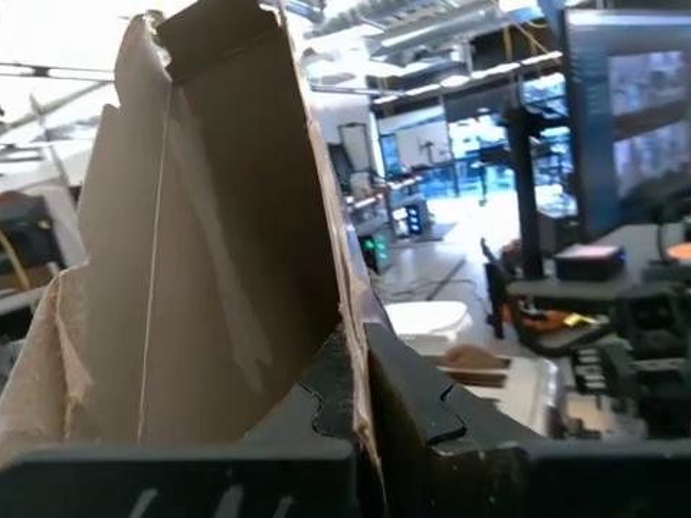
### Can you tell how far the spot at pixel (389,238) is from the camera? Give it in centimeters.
Approx. 510.0 centimeters

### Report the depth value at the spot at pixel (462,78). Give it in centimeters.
Approx. 489.6 centimeters

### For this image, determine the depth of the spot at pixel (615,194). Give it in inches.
Approx. 36.2 inches

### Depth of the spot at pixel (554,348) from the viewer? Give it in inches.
Approx. 90.0 inches

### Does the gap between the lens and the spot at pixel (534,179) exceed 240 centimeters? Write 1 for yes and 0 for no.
0

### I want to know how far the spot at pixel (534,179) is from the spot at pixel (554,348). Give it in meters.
Approx. 1.518 meters

